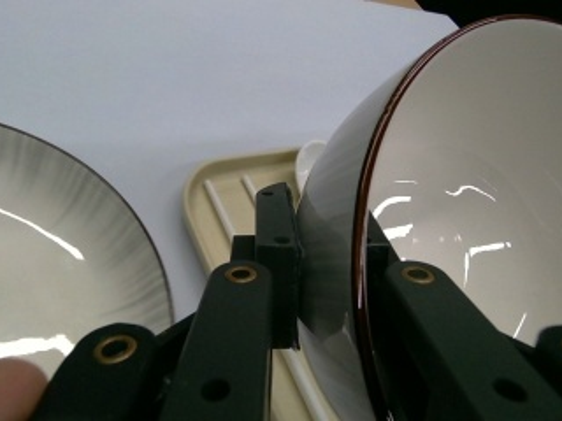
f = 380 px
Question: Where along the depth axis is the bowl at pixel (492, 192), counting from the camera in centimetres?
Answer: It's about 16.9 cm away.

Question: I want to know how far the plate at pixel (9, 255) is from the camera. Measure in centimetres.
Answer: That's 15.8 cm.

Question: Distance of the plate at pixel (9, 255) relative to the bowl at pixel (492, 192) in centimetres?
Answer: The distance is about 21.1 cm.

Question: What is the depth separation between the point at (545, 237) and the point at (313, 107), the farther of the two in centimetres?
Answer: 14.8 cm, approximately.

